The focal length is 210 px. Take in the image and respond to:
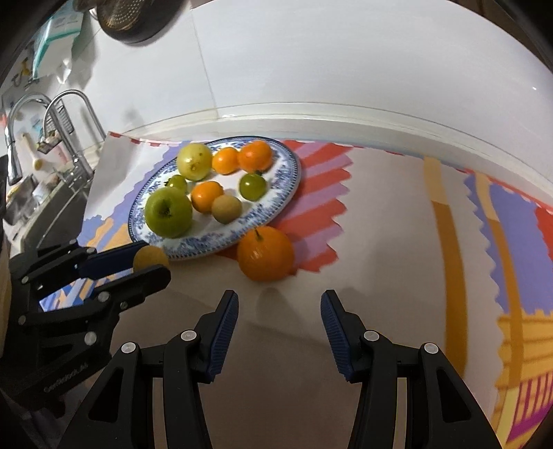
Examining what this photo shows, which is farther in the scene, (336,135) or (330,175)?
(336,135)

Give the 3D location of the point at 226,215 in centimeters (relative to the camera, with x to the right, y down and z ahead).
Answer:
(-4.8, -2.0, 18.8)

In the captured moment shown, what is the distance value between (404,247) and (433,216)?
5.9 centimetres

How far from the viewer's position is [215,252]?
18.2 cm

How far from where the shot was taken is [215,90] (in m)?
0.258

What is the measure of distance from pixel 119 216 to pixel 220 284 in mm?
217

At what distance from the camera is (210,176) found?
0.256 metres

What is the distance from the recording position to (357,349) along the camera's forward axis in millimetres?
70

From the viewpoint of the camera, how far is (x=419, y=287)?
13.6cm

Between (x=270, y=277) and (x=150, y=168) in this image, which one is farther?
(x=150, y=168)

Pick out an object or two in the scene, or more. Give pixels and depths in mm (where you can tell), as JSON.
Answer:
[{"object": "large orange", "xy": [265, 253], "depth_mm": 139}, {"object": "cloth", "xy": [397, 221], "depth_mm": 177}, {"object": "tap", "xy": [52, 114]}]

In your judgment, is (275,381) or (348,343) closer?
(348,343)

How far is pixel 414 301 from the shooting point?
5.13 inches

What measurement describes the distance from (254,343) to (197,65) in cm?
36.0

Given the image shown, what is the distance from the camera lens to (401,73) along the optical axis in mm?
161

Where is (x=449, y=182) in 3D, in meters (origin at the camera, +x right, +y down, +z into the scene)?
(0.211, -0.068, 0.197)

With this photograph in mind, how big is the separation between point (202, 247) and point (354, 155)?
20.7 centimetres

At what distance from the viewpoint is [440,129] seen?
0.623 feet
